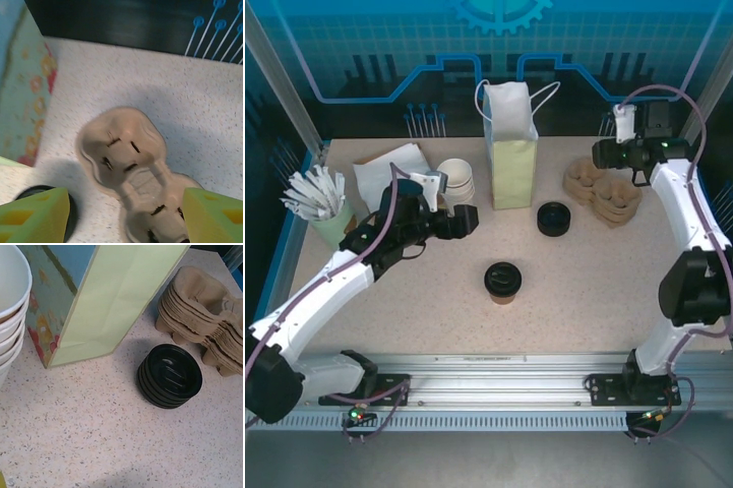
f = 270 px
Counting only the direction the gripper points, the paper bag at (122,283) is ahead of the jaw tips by 219 mm.
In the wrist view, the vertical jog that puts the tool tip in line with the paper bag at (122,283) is 42 mm up.
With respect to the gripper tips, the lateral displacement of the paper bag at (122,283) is 5 mm to the left.
